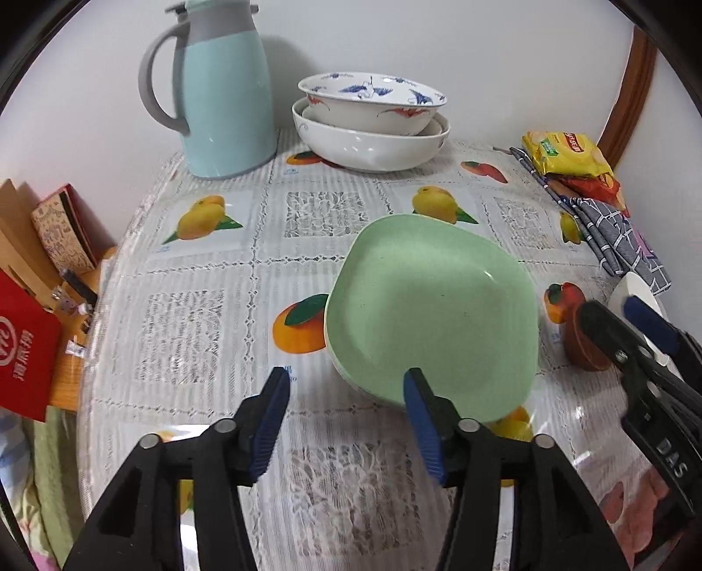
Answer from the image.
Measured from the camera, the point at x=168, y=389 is 156 millimetres away.
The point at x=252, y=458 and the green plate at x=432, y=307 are 160 millimetres apart.
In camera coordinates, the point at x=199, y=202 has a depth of 255 millimetres.
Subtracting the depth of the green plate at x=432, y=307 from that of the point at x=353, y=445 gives -38 millimetres.
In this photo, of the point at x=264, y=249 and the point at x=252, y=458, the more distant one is the point at x=264, y=249.
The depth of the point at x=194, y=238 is 227 millimetres.
